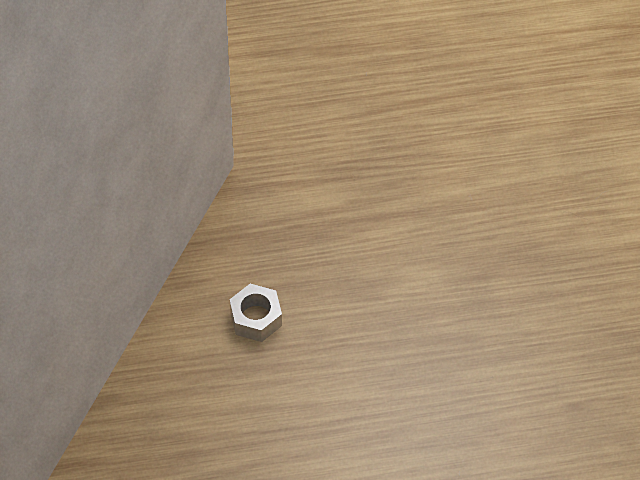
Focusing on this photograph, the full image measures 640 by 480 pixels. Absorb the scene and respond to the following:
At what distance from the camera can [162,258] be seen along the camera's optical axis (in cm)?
118.3

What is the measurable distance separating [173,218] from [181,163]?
46mm

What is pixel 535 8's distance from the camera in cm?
134.1

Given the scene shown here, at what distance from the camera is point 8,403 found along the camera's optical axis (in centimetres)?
100.8

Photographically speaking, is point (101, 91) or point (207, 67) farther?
point (207, 67)

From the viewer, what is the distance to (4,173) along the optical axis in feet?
2.88

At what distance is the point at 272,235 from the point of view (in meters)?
1.23

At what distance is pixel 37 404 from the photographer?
105.6 centimetres

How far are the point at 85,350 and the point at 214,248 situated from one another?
155mm

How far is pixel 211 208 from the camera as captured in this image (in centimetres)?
124.1

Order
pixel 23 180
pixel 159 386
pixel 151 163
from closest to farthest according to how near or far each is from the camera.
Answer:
pixel 23 180
pixel 151 163
pixel 159 386

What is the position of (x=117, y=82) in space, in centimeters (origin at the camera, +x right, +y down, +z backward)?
(-11.3, -8.8, -97.9)

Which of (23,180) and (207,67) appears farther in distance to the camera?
(207,67)

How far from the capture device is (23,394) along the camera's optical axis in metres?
1.03

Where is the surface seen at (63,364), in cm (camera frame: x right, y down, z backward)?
(-15.7, 7.6, -107.3)

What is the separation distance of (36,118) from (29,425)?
0.794ft

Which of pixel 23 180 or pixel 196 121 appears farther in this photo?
pixel 196 121

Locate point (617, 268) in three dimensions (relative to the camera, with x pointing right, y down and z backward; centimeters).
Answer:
(20.7, 2.0, -121.9)

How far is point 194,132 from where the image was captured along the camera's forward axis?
114.5 centimetres

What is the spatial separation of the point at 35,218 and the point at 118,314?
20.8 centimetres

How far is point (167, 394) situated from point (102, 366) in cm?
4.8

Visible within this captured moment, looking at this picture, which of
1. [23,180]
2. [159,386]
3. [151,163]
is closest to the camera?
[23,180]

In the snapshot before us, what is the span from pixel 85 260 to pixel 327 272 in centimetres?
22.7
